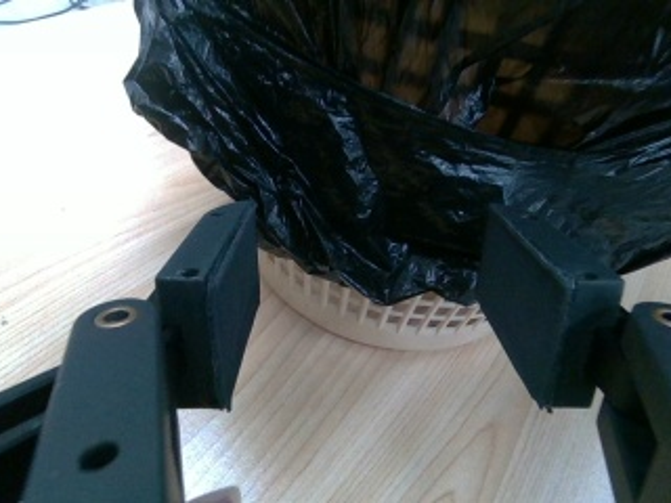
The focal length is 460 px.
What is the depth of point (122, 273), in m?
0.247
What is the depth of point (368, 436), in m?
0.207
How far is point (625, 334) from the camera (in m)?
0.074
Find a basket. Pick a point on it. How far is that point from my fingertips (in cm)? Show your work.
Where the fingertips would meet: at (364, 231), depth ≈ 10.8 cm
Basket: at (426, 323), depth ≈ 21.2 cm
Forward = object depth − fingertip depth = 21.2 − 10.8 = 10.4 cm
Right of the fingertips ≈ 3.4 cm
Down from the fingertips ≈ 3.8 cm
Total distance = √(forward² + right² + down²) = √(10.4² + 3.4² + 3.8²) = 11.6 cm
